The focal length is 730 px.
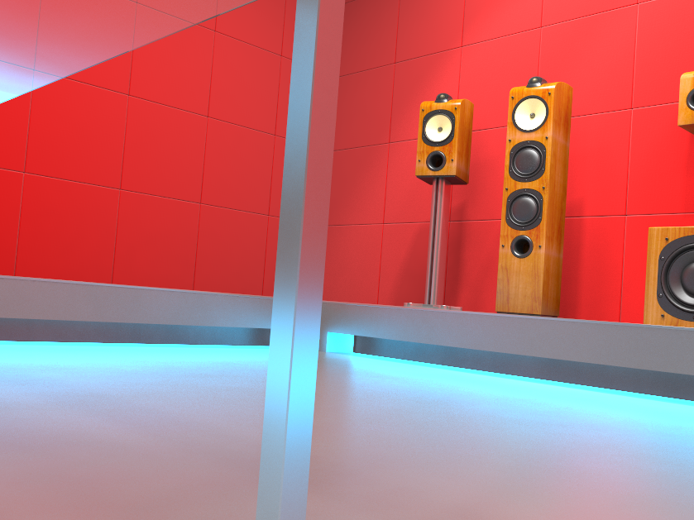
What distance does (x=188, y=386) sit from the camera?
1880 millimetres

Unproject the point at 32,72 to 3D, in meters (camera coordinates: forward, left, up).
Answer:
(0.81, 0.35, 0.21)

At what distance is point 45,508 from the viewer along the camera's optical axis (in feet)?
2.54

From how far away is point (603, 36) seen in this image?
11.8 ft

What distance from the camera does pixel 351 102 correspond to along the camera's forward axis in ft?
15.7

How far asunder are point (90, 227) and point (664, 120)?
2.78m

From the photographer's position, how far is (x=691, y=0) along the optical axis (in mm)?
3327

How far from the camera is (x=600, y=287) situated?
11.4ft

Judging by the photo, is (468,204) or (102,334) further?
(468,204)

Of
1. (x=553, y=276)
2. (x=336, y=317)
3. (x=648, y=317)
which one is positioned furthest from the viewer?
(x=336, y=317)

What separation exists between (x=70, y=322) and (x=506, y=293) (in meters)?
1.85

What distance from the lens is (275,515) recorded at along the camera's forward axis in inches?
19.0

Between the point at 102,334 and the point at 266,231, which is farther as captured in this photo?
the point at 266,231

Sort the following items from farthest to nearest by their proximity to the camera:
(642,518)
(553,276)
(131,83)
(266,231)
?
(266,231) > (131,83) > (553,276) > (642,518)

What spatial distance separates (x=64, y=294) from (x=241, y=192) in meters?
1.73

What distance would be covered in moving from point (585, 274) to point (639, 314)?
323 millimetres

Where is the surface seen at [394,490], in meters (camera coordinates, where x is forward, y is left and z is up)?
(0.98, -0.06, -0.31)

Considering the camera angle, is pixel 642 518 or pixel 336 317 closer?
pixel 642 518

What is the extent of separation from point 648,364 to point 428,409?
3.54 ft

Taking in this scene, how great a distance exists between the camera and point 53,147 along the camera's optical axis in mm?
3536

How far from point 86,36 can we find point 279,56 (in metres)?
4.00

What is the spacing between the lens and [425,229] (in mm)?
4261

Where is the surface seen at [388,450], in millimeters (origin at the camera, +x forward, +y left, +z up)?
(1254, -70, -325)
